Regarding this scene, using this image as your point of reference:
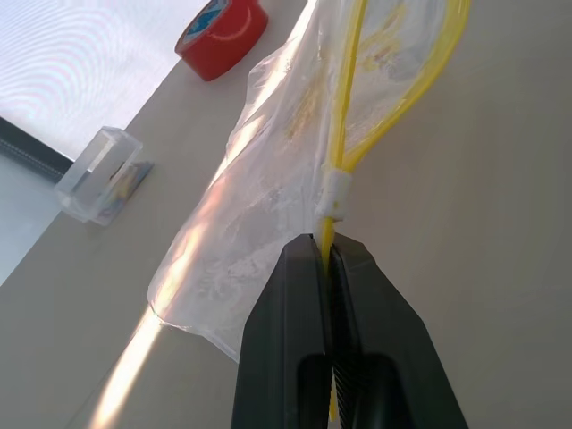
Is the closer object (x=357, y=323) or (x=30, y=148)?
(x=357, y=323)

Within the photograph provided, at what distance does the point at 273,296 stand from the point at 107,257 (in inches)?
12.42

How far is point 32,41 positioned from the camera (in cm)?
65.1

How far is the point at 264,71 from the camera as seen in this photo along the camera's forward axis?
0.32 m

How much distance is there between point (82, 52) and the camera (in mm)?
694

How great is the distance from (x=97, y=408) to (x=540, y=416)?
22.7cm

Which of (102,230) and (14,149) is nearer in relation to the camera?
(102,230)

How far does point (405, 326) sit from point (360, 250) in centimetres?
2.1

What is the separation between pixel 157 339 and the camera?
0.21 meters

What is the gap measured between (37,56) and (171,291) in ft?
2.27

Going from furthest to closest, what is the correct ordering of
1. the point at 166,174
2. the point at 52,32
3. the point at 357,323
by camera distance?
the point at 52,32 → the point at 166,174 → the point at 357,323

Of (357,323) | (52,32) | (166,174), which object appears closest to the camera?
(357,323)

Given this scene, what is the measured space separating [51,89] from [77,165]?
38.7cm

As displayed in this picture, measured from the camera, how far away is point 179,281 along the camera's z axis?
0.729 feet

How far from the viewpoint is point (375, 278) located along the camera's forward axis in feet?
0.24

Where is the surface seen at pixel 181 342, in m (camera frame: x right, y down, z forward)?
(-0.057, 0.069, 0.191)

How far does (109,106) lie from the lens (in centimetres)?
75.3

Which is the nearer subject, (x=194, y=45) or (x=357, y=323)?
(x=357, y=323)

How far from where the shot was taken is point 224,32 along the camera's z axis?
1.244 ft

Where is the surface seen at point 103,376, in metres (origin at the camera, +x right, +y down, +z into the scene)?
(-0.119, 0.104, 0.227)

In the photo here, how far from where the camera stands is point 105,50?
0.71m

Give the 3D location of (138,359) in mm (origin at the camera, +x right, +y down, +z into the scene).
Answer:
(-88, 86, 210)

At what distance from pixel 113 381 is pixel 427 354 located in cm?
21.7
